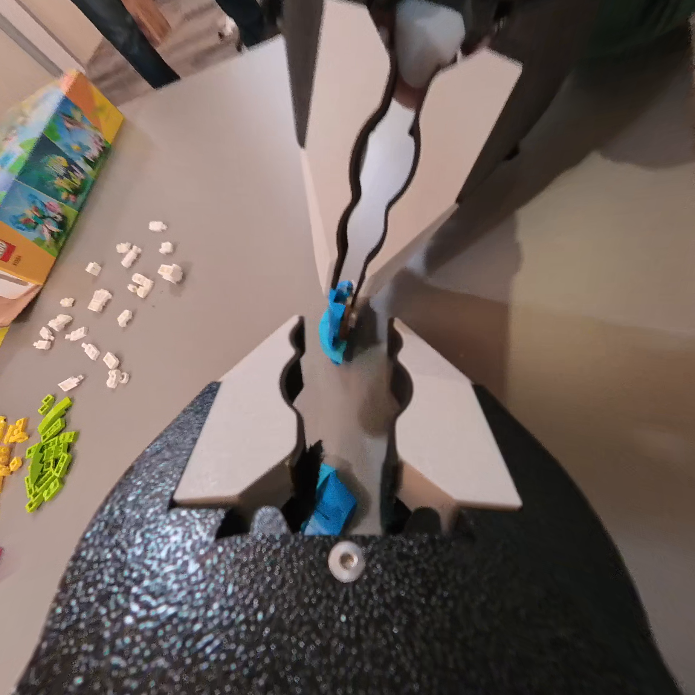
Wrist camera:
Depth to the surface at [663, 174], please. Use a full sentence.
The surface at [663, 174] appears at a camera distance of 140 millimetres.
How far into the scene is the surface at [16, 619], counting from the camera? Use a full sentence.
The camera is separated from the surface at [16, 619] by 201 millimetres.
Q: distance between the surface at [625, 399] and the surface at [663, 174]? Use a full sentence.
The distance of the surface at [625, 399] from the surface at [663, 174] is about 107 millimetres.
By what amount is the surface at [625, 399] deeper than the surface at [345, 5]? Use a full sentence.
With the surface at [345, 5] set to zero depth, the surface at [625, 399] sits at 24 millimetres.
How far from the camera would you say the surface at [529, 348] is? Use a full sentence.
From where the picture was taken, the surface at [529, 348] is about 138 millimetres away.
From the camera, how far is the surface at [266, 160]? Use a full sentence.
The range from the camera to the surface at [266, 160] is 262 millimetres.
